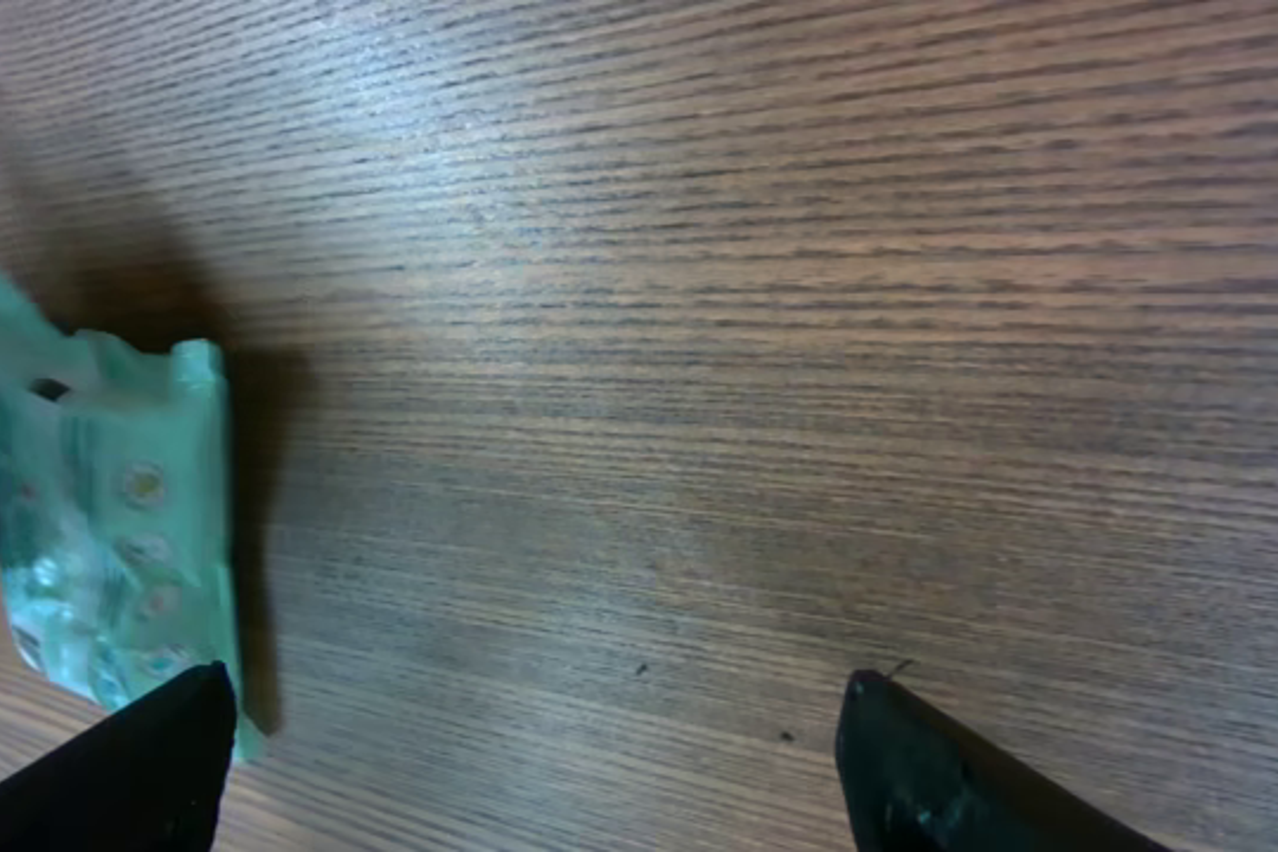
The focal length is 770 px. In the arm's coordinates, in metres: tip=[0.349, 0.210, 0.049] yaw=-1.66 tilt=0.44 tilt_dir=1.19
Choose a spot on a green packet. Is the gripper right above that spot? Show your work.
Green packet: pixel (102, 415)
Going straight down, the gripper lands at: (665, 521)
Offset right in the image ≈ -0.120 m
Offset up in the image ≈ 0.012 m
Image right, in the arm's axes = (cos(yaw), sin(yaw)) = (cos(-1.66), sin(-1.66)) = (-0.089, -0.996)
Image up, in the arm's axes = (-sin(yaw), cos(yaw)) = (0.996, -0.089)
Move = offset right * image right + offset up * image up = -0.120 * (-0.089, -0.996) + 0.012 * (0.996, -0.089) = (0.023, 0.118) m
Goal = tip + move = (0.349, 0.210) + (0.023, 0.118) = (0.372, 0.328) m
Length of the move = sqrt(0.023^2 + 0.118^2) = 0.120 m
Lined up (within 0.02 m)? 0.120 >= 0.02, so no
